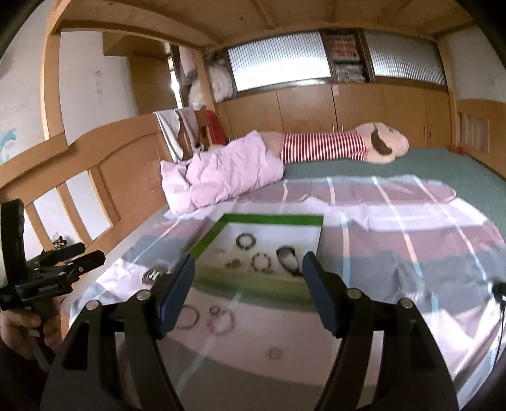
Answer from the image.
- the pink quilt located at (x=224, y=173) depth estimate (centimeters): 80.5
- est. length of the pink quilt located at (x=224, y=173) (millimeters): 526
